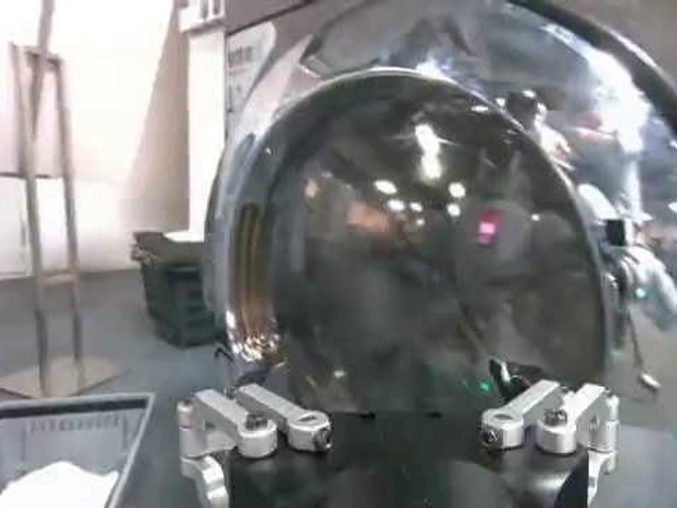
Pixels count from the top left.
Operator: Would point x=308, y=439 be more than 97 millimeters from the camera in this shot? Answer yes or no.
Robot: Yes.
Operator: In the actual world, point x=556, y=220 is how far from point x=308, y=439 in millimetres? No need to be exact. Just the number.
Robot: 265
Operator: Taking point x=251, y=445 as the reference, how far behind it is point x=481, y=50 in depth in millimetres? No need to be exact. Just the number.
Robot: 213
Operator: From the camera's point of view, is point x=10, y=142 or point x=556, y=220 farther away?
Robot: point x=10, y=142
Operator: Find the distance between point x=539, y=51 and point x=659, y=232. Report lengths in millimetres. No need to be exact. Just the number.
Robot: 150
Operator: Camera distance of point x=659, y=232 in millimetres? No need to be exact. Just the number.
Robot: 272
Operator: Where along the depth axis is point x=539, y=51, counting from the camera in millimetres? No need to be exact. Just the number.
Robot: 313
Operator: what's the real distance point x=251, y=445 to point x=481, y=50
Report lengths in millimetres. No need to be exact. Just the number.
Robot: 328
